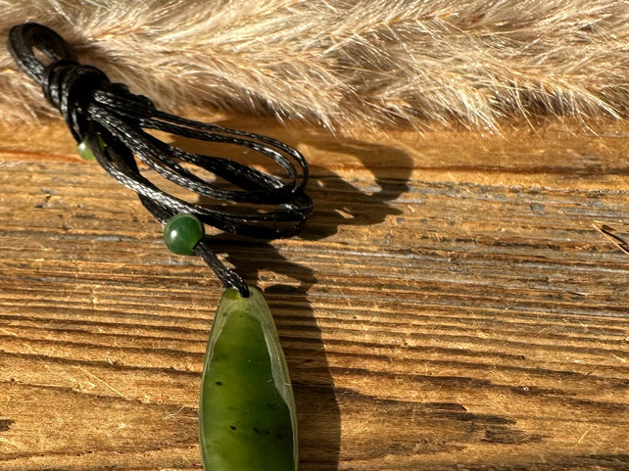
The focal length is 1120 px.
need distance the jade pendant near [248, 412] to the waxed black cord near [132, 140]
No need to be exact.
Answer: 56 millimeters
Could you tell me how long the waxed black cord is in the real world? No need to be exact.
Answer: 62 millimeters
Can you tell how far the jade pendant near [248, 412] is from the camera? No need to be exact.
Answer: 180 millimeters
